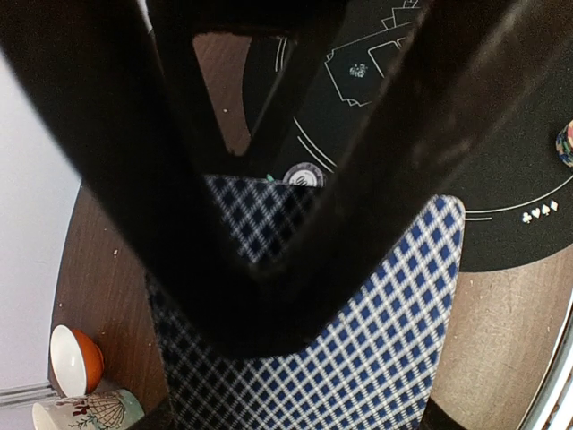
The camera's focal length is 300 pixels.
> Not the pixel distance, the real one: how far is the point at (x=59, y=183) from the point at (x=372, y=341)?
57.7 centimetres
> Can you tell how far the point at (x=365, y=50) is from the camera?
29.0 centimetres
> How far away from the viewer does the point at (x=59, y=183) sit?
42.2 centimetres
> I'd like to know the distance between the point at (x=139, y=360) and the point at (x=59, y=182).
34.4 centimetres
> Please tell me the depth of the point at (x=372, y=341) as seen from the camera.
5.9 centimetres
